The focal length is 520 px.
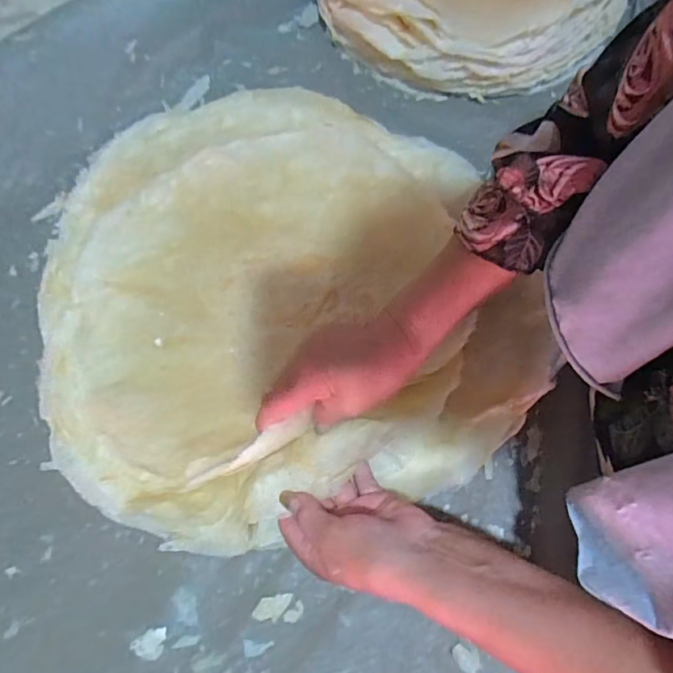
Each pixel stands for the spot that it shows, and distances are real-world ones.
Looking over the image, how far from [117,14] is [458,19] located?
38.4cm

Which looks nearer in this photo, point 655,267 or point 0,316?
point 655,267

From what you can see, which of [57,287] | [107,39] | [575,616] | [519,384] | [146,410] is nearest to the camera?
[575,616]

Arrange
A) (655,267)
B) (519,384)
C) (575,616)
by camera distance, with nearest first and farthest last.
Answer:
1. (655,267)
2. (575,616)
3. (519,384)

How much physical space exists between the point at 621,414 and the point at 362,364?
0.169 meters

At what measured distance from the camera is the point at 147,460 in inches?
17.22

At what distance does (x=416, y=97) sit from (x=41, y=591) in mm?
604

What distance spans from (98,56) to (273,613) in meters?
0.613

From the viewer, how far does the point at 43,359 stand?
1.696 feet

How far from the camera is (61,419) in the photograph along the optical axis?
0.489 meters

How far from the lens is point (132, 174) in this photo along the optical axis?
58.7cm

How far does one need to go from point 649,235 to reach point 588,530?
0.187 metres

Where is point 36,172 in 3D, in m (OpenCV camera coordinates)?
(-0.317, -0.180, 0.624)

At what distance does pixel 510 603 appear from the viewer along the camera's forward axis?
0.992 feet

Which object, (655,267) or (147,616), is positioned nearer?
(655,267)

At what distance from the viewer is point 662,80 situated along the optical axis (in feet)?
0.830

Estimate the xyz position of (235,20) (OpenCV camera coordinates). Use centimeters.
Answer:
(-11.3, -37.5, 63.7)

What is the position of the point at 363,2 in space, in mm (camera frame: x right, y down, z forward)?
(33, -353, 542)

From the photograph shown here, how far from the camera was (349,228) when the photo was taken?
503mm

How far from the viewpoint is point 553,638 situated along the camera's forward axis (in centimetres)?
28.5

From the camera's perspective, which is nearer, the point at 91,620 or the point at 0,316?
the point at 91,620

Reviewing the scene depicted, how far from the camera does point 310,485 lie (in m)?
0.400

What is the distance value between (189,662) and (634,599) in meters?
0.346
